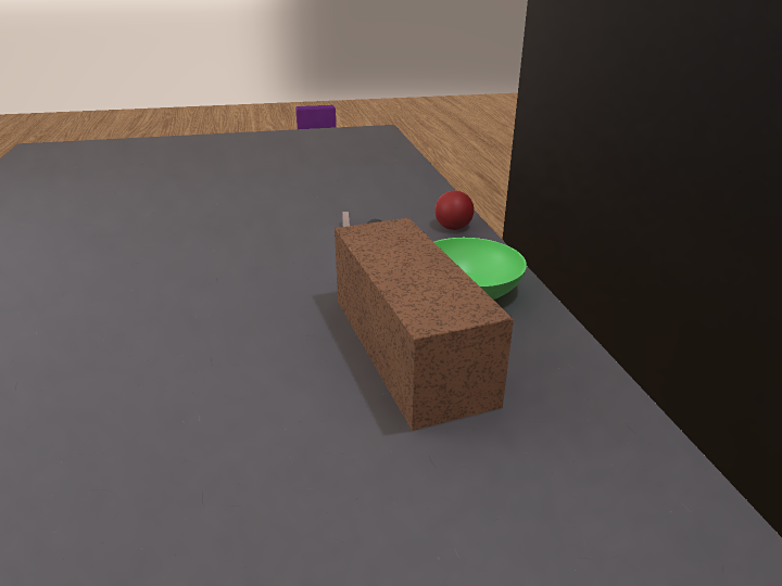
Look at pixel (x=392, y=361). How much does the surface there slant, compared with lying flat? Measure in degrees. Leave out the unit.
90
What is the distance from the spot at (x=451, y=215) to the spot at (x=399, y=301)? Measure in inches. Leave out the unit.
14
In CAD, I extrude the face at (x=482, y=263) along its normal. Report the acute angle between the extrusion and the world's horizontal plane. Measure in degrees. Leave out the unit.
45
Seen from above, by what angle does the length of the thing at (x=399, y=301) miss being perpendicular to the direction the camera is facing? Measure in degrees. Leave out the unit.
70
